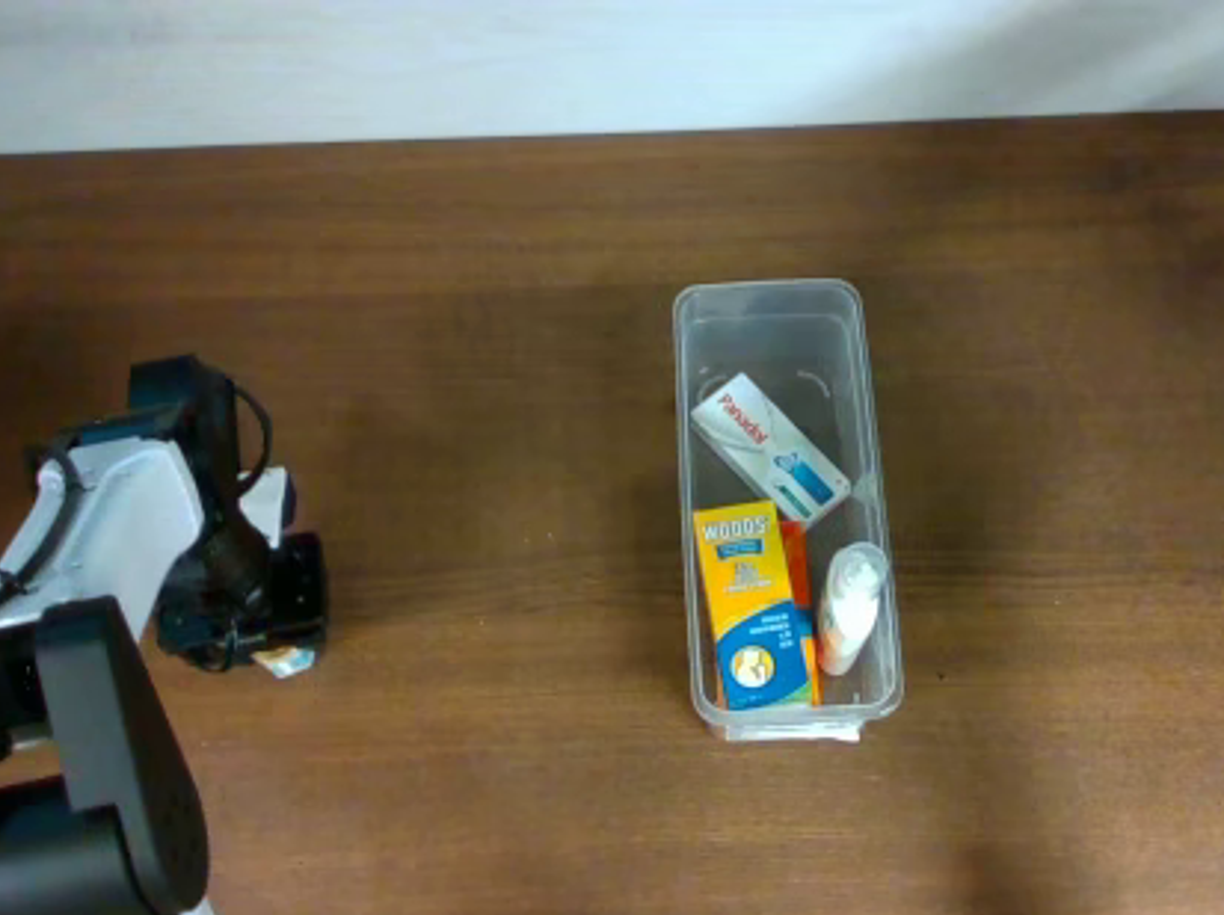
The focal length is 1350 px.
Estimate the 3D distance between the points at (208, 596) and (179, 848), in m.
0.310
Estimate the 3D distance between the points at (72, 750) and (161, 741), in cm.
3.5
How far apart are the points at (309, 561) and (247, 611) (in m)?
0.056
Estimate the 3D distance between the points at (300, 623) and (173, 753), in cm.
31.3
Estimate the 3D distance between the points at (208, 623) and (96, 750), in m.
0.348
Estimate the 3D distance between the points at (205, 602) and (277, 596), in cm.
4.9
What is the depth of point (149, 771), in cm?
50.0
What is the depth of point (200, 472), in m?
0.696
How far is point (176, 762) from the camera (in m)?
0.531
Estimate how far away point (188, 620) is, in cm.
84.1
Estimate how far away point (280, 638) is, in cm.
84.1
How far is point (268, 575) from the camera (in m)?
0.818
